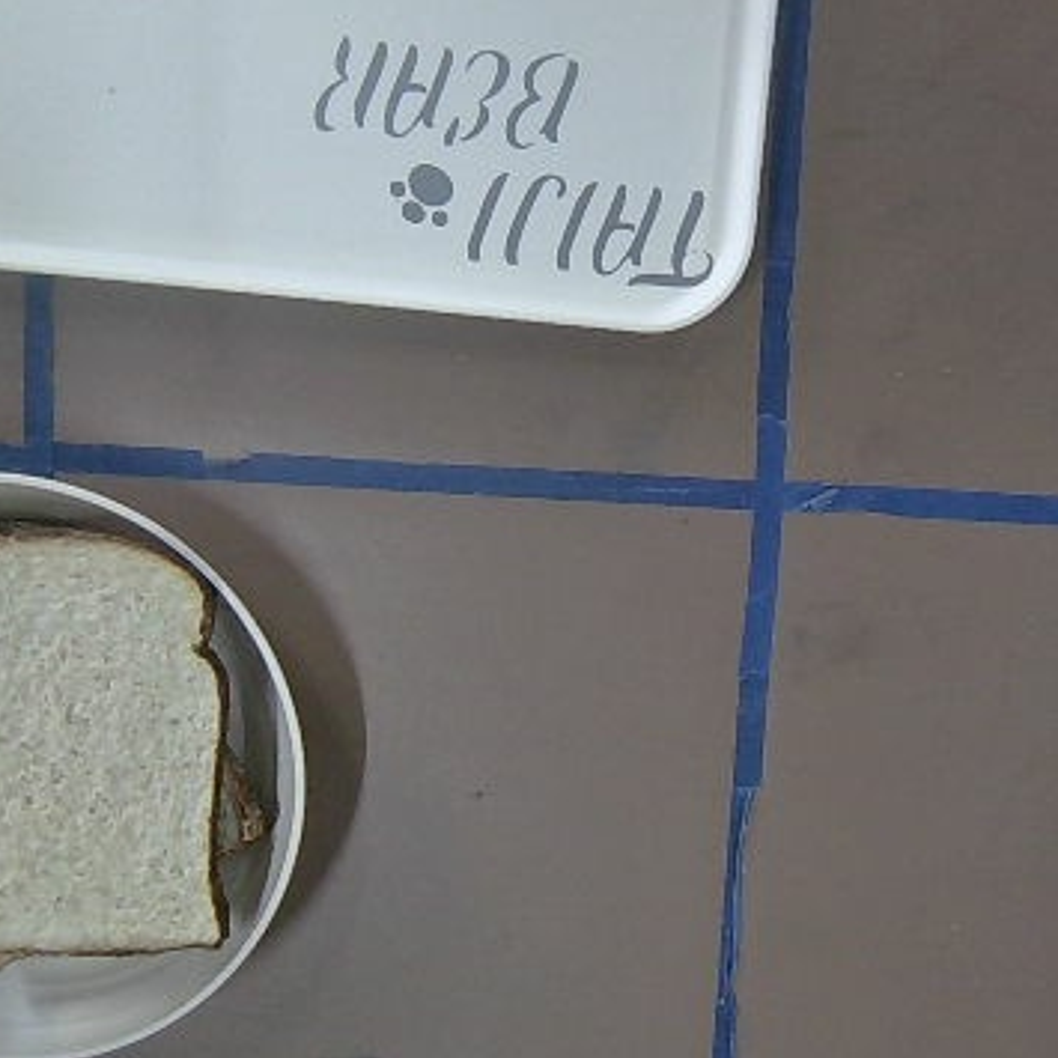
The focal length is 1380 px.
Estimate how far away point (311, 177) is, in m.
0.451
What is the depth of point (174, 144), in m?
0.449
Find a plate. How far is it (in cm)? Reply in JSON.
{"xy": [37, 1011], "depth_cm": 47.7}
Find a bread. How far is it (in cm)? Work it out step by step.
Pixel: (43, 722)
Endpoints: (27, 528), (38, 951)
Apparent size = √((38 - 27)² + (951 - 528)²) = 423 px
Actual size ≈ 13.5 cm
Distance = focal length × actual size / apparent size = 1380 × 13.5 / 423 = 44.0 cm
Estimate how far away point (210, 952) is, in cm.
47.2
